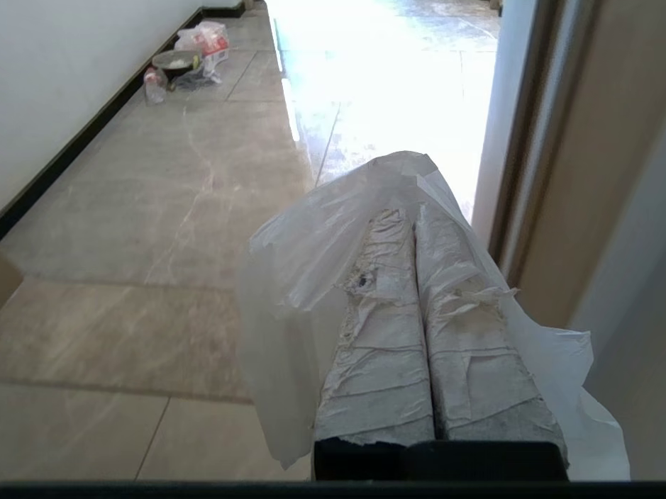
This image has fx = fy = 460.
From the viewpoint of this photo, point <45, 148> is 137 centimeters away.
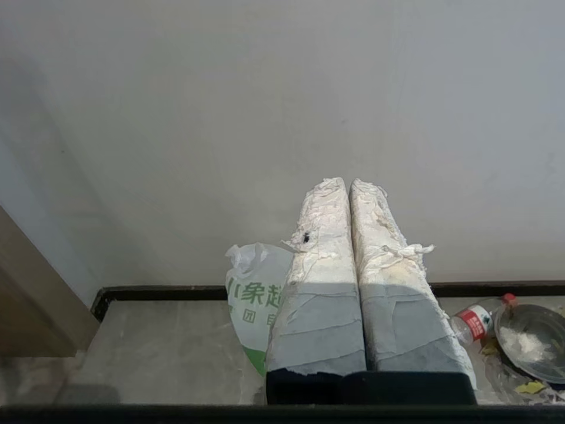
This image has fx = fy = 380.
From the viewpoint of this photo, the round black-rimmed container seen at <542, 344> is 69 centimeters away.
